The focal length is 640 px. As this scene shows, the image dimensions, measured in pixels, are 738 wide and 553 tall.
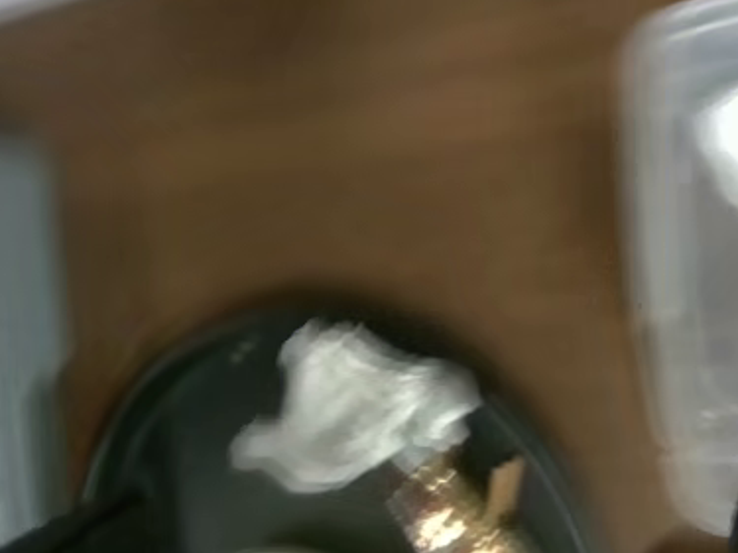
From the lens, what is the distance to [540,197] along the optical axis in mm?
336

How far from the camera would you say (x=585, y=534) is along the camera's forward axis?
0.31m

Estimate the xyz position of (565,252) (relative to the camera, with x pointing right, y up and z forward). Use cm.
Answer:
(10.5, 1.3, 32.9)

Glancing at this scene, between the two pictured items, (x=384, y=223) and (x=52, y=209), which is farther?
(x=52, y=209)

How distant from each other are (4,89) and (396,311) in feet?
1.21

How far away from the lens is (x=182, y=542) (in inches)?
17.07

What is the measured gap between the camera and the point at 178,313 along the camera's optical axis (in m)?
0.44

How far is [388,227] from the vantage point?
37.5 cm

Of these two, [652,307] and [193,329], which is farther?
[193,329]

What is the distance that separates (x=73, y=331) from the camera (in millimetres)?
484

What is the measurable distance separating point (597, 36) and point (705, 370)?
0.18 m

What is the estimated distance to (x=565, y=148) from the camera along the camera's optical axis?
330 mm

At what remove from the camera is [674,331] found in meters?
0.30

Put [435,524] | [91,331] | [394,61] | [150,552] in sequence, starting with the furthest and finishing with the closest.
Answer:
[91,331] → [394,61] → [435,524] → [150,552]

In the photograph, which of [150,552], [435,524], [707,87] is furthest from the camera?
[435,524]

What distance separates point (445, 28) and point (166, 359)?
0.27m

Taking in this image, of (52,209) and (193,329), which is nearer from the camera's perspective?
(193,329)

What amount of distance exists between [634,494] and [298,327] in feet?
0.69

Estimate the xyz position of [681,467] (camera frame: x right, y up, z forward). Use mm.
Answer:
(156, -95, 301)

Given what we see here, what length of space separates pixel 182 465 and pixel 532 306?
0.837 feet

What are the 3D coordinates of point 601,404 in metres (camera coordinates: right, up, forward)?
(0.121, -0.066, 0.320)

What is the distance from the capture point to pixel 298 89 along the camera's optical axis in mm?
404

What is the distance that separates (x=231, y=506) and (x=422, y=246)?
0.21 m
